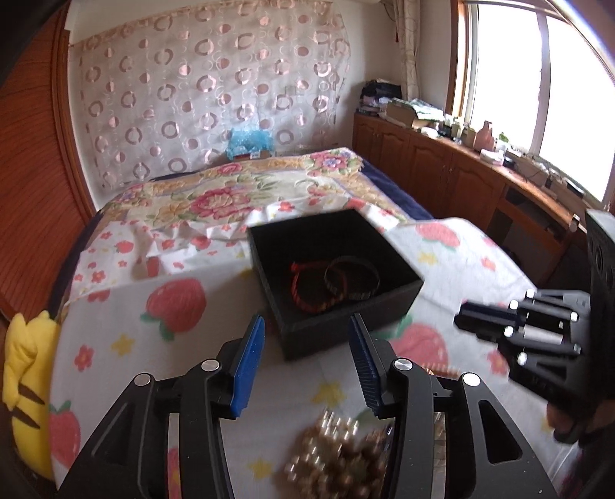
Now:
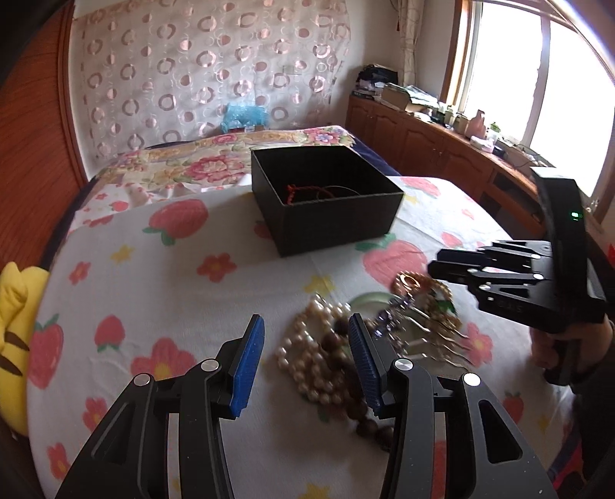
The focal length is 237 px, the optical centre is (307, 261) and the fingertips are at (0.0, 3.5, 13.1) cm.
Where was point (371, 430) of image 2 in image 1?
out of view
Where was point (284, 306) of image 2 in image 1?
[291, 419]
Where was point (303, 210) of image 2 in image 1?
[307, 331]
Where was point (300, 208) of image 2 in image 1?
[302, 331]
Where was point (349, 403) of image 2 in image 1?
out of view
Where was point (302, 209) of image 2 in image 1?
[305, 331]
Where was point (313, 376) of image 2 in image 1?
[319, 491]
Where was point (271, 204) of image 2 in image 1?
[272, 304]
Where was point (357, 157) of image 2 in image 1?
[368, 225]
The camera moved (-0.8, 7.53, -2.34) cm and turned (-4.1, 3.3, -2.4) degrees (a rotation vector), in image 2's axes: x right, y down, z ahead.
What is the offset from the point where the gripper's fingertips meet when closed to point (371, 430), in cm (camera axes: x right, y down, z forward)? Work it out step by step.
Same point in image 1: out of view, so can't triangulate
Depth ≈ 11.2 cm
Right of the camera ≈ 3.9 cm
Down from the camera ≈ 10.2 cm
From the fingertips = (right, down, depth) - fingertips = (3.9, 10.2, 11.2) - (0.0, 3.5, 13.1) = (3.9, 6.7, -1.9) cm
Between the fingers? no
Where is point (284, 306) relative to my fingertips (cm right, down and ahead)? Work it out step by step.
Same point in image 1: (291, 419)
Lens distortion: too large to triangulate
Depth ≈ 18.2 cm
Right of the camera = (x - centre x) · depth / focal length = (284 - 307) · 18.2 / 237 = -1.8 cm
Down from the camera = (y - centre y) · depth / focal length = (306 - 261) · 18.2 / 237 = 3.5 cm
From the fingertips = (right, down, depth) - fingertips = (-1.8, 3.5, 18.2) - (0.0, 3.5, 13.1) = (-1.8, 0.0, 5.1) cm
Between the fingers? no
